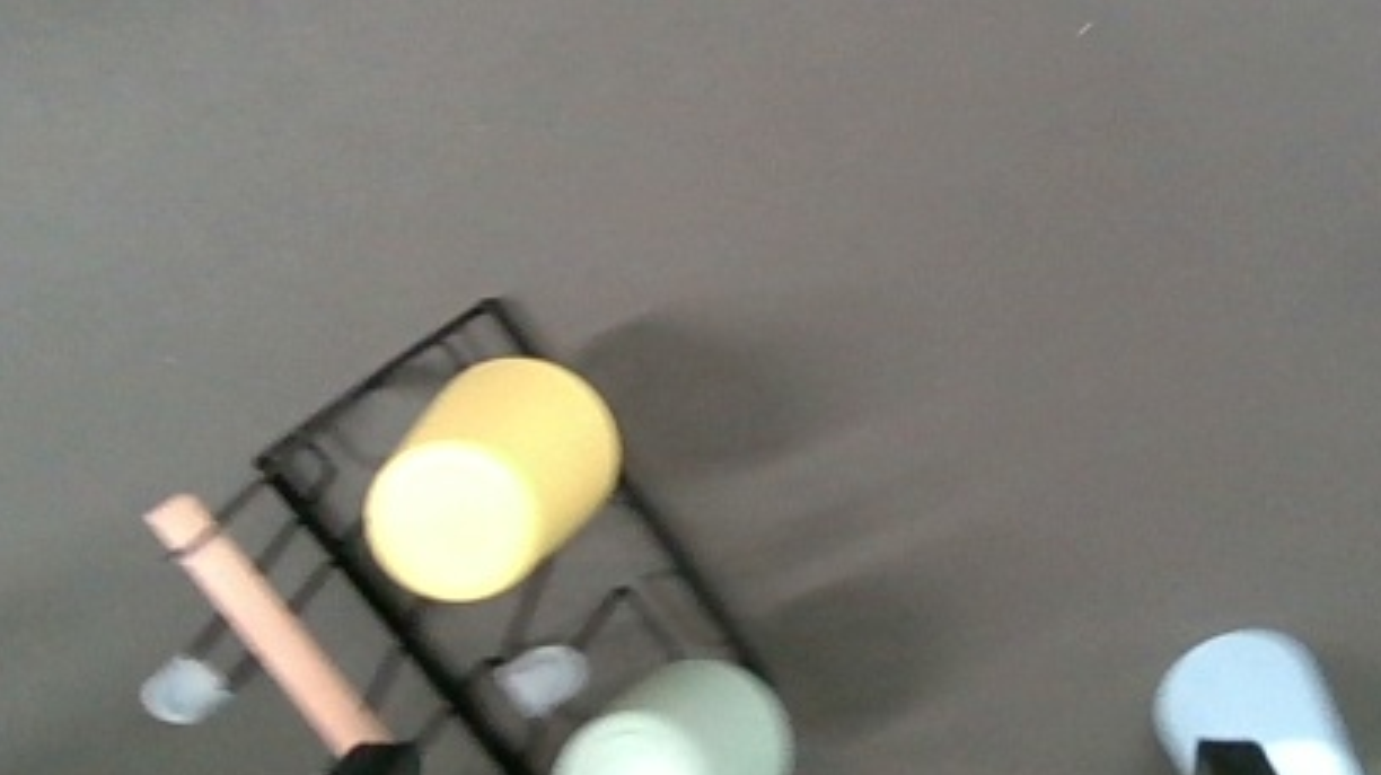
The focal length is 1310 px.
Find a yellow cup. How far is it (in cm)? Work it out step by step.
Location: (502, 472)
Opposite edges: (423, 413), (557, 547)
Span in the image = sqrt((557 - 423)**2 + (547 - 413)**2) = 190 px
Physical span ~ 6.7 cm
Depth = focal length * physical span / span in the image = 1310 * 6.7 / 190 = 46.2 cm
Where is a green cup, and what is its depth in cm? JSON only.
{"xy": [682, 763], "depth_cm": 46.2}
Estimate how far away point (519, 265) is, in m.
0.573
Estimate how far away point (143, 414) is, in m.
0.584
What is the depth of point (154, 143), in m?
0.554
